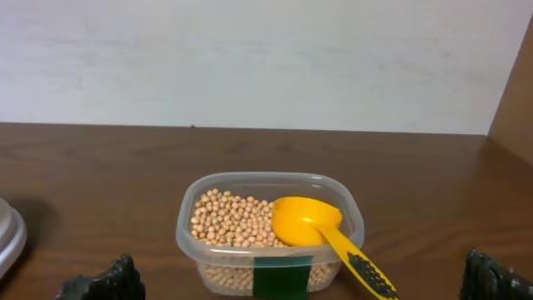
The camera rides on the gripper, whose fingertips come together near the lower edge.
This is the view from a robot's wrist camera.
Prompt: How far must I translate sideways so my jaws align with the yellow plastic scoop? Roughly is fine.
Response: Right: 8 millimeters.

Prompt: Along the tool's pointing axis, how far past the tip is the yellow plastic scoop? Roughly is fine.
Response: 174 millimeters.

